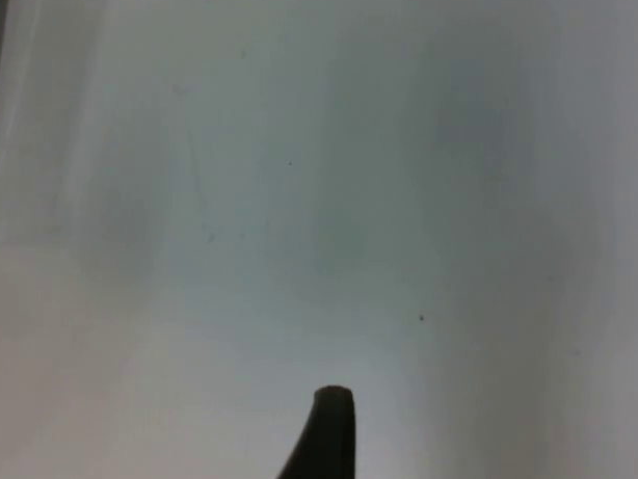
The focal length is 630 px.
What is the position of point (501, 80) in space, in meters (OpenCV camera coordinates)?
(0.088, -0.077, 0.312)

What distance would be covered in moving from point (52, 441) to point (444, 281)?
21.5 centimetres

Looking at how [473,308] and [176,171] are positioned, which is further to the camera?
[176,171]

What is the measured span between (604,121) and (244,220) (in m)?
0.180

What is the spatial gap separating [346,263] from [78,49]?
18.0cm

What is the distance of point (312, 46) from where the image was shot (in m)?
0.324

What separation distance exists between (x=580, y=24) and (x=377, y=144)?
111mm

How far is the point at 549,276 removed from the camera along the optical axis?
30.3 centimetres

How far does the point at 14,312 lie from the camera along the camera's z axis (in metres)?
0.332

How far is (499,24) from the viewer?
0.314m

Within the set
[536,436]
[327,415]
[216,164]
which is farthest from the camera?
[216,164]

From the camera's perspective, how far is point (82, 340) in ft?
1.072

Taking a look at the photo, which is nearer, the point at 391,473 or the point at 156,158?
the point at 391,473

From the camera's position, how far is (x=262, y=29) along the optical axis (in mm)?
327

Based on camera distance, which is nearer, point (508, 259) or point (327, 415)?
point (327, 415)

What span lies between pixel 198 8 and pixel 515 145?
0.174m

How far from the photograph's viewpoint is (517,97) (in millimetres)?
311

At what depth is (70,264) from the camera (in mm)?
330

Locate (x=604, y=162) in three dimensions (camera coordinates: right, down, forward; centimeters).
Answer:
(13.5, -3.6, 30.4)

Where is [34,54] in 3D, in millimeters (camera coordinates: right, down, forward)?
(-150, -98, 340)

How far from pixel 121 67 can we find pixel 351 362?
0.633ft

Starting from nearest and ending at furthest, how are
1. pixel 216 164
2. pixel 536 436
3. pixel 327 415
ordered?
pixel 327 415 → pixel 536 436 → pixel 216 164

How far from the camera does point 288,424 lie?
312 millimetres
